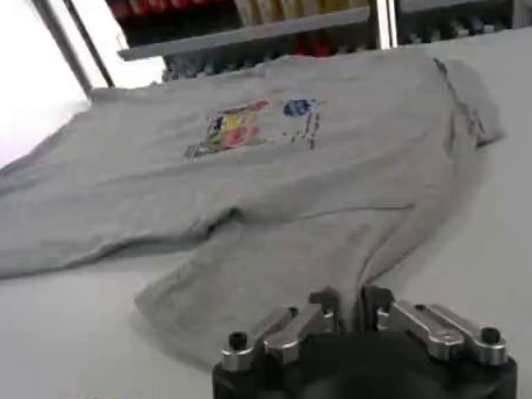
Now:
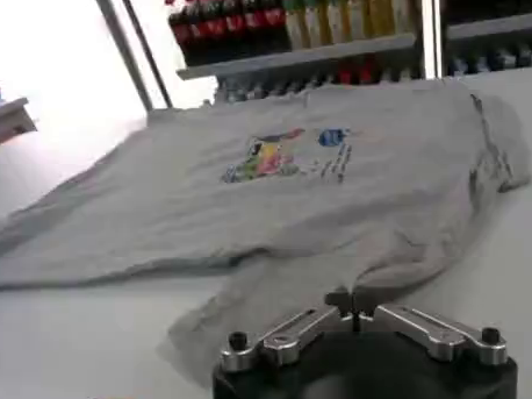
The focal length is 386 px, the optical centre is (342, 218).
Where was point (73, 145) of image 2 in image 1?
[9, 129]
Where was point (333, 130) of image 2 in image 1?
[298, 101]
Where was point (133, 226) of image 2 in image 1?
[92, 206]
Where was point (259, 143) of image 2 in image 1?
[220, 117]
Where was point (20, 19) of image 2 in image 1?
out of view
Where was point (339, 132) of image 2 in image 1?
[304, 102]
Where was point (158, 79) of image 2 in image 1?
[97, 60]
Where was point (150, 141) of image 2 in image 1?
[98, 121]
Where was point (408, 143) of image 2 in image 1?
[376, 109]
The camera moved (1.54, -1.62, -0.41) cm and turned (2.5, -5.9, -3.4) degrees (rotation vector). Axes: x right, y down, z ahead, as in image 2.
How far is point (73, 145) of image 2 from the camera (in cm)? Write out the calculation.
Match in image 1: (9, 129)
Lens distortion: small
Without the rotation = (9, 129) rotated by (-2.5, 5.9, 3.4) degrees = (80, 136)
Disparity in y = 136 - 145 = -9 px, too small to triangulate
Estimated depth ≈ 67.1 cm
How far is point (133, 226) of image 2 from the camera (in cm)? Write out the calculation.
Match in image 1: (92, 206)
Lens distortion: small
Without the rotation = (92, 206) rotated by (-2.5, 5.9, 3.4) degrees = (146, 210)
Disparity in y = 210 - 226 = -16 px
Pixels from centre = 210 - 218 = -8 px
Depth = (focal length * move down - pixels from centre * move ahead) / disparity = (386 * (-1.62) - (-8) * (-0.41)) / (-16) = (-625.32 - 3.28) / (-16) = -628.6 / (-16) = 39.3 cm
